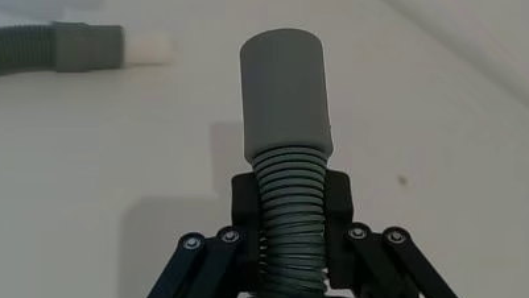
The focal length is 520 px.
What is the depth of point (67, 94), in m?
0.286
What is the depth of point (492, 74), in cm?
40.7
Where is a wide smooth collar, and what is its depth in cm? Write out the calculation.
Location: (284, 92)
Edges: (242, 97), (326, 90)
Size in pixels = √((326 − 242)² + (97 − 90)²) = 84 px
Real size ≈ 2.8 cm
Distance from the camera = focal length × real size ÷ size in pixels = 520 × 2.8 ÷ 84 = 17.3 cm
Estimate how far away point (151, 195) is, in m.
0.261
